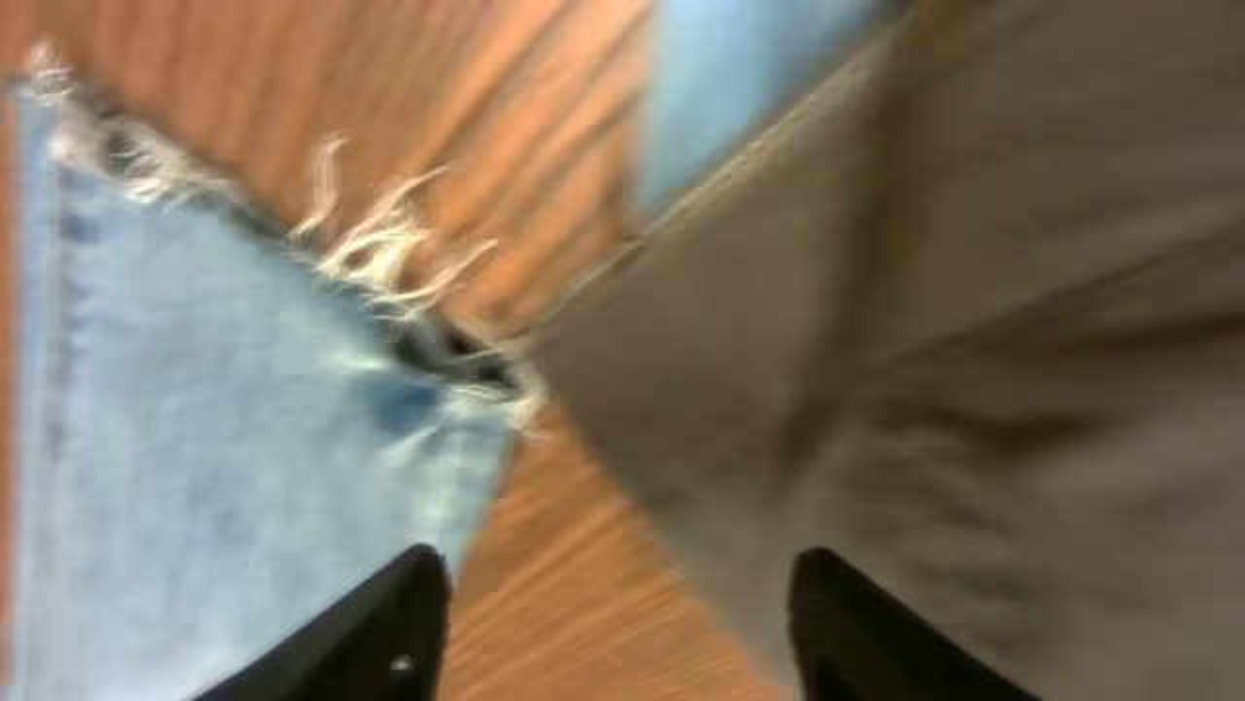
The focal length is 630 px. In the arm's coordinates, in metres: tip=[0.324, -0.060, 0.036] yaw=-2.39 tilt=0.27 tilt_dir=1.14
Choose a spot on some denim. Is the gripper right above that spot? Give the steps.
Denim: at (253, 448)
Going straight down, the gripper lands at: (669, 415)
Offset right in the picture ≈ -0.118 m
Offset up in the picture ≈ -0.037 m
Picture right, in the arm's axes = (cos(yaw), sin(yaw)) = (cos(-2.39), sin(-2.39)) = (-0.731, -0.683)
Picture up, in the arm's axes = (-sin(yaw), cos(yaw)) = (0.683, -0.731)
Move = offset right × picture right + offset up × picture up = -0.118 × (-0.731, -0.683) + (-0.037) × (0.683, -0.731) = (0.061, 0.108) m
Target = tip + move = (0.324, -0.060) + (0.061, 0.108) = (0.385, 0.048) m
Distance to move = √(0.061² + 0.108²) = 0.124 m
Lined up (within 0.02 m)? 0.124 ≥ 0.02, so no
